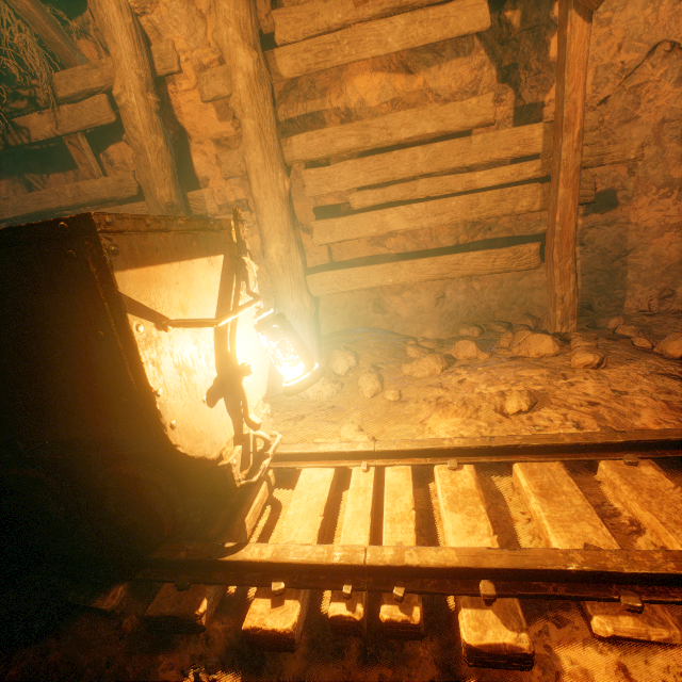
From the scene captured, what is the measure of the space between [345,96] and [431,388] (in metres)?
2.97

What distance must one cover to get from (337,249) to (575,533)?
3.57 m

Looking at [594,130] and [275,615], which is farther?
[594,130]

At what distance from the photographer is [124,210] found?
378 centimetres

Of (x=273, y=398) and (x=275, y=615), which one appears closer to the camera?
(x=275, y=615)

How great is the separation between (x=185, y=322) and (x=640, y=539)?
1.98m

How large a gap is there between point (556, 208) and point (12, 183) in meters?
6.18

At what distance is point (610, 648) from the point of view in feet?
3.52

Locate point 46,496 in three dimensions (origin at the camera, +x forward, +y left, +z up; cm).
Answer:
(152, 132, -69)

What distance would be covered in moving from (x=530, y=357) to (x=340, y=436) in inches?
72.2

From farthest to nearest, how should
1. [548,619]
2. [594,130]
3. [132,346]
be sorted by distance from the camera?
[594,130] → [548,619] → [132,346]

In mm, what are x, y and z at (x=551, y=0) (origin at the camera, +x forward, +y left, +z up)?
(3018, -1862, 3013)

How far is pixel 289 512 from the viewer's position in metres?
1.73

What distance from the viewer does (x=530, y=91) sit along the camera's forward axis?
3318 millimetres

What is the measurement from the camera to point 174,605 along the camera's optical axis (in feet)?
4.41

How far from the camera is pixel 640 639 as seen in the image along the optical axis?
41.3 inches

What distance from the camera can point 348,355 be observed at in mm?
3498

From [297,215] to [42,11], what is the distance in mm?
2873

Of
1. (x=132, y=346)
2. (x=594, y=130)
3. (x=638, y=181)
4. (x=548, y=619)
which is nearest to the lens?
(x=132, y=346)

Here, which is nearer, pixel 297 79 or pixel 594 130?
pixel 594 130

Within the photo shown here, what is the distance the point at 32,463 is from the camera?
1.62 meters

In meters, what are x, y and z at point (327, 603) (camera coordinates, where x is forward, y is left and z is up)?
(1.47, 0.06, -1.13)

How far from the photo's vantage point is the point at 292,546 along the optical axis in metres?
1.42
